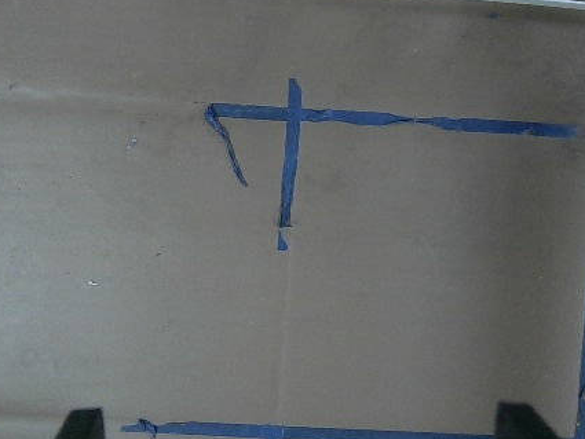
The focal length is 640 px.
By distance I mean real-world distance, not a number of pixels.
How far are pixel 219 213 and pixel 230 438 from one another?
0.558 ft

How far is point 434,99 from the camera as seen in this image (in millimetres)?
483

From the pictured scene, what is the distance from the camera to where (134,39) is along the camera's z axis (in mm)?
456

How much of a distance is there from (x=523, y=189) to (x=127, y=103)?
0.303m

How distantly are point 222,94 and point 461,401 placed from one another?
295 mm

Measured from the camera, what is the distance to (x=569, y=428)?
0.515 meters

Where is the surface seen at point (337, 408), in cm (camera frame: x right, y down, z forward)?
(3.4, 14.2, 49.5)

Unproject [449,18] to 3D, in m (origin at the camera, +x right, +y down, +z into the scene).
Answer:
(0.116, -0.150, 0.479)

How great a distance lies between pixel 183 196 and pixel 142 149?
0.151 feet

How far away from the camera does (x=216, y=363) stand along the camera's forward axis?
0.483 meters

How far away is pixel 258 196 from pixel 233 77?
8.9cm

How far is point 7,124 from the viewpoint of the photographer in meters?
0.452

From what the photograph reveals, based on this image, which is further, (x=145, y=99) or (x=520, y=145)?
(x=520, y=145)

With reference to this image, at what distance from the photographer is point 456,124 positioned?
0.486m

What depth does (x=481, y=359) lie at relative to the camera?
50.3cm

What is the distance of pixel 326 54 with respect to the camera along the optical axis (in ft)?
1.548

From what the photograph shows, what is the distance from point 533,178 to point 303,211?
176 mm

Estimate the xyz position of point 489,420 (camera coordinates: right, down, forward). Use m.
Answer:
(0.150, 0.153, 0.508)

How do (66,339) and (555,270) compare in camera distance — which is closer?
(66,339)

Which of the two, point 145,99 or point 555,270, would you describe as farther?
point 555,270

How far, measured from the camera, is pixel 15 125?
17.82 inches
